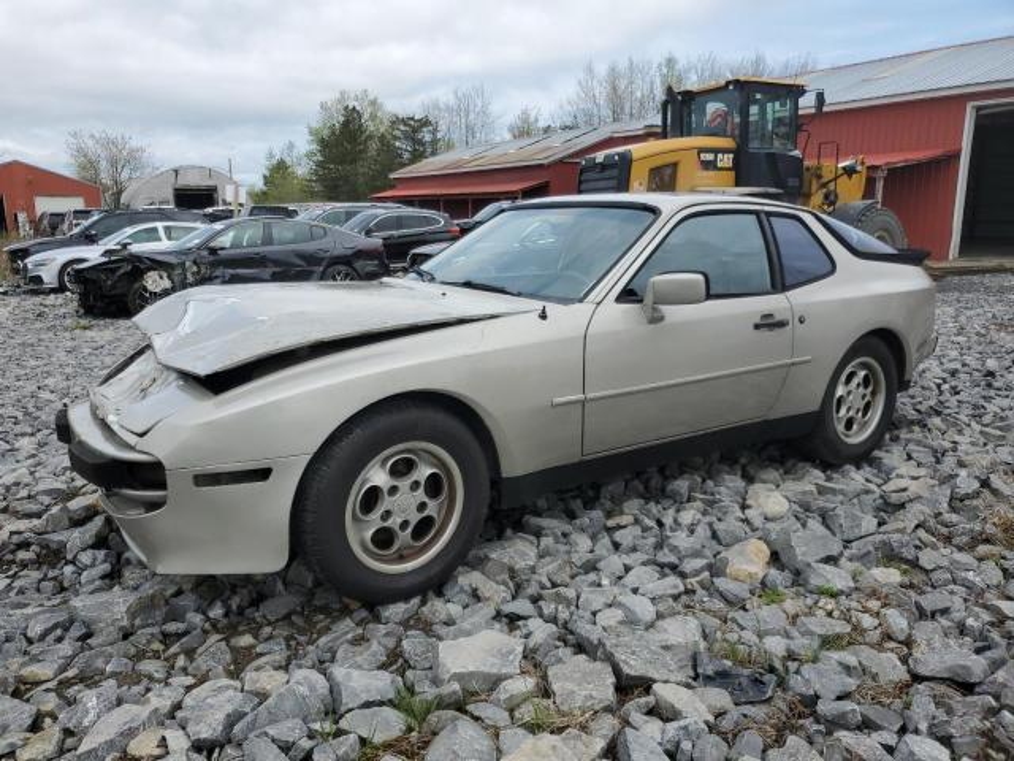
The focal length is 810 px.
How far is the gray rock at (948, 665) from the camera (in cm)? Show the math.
Edge pixels: (908, 658), (989, 669)
Real size ≈ 26.1 cm
Size in the image = sqrt((989 - 908)^2 + (669 - 658)^2) = 82 px
Depth = focal length * real size / size in the image = 810 * 26.1 / 82 = 257.8 cm
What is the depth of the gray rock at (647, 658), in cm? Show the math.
Edge pixels: (605, 658), (692, 652)
Real size ≈ 28.2 cm
Size in the image = sqrt((692 - 605)^2 + (658 - 652)^2) = 87 px
Depth = focal length * real size / size in the image = 810 * 28.2 / 87 = 262.6 cm
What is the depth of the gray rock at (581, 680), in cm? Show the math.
Edge pixels: (547, 684), (616, 684)
Real size ≈ 21.1 cm
Size in the image = 616 - 547 = 69 px
Depth = focal length * real size / size in the image = 810 * 21.1 / 69 = 247.7 cm
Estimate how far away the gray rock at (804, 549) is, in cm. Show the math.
Edge pixels: (779, 560), (841, 541)
Real size ≈ 27.1 cm
Size in the image = sqrt((841 - 779)^2 + (560 - 541)^2) = 65 px
Depth = focal length * real size / size in the image = 810 * 27.1 / 65 = 337.7 cm
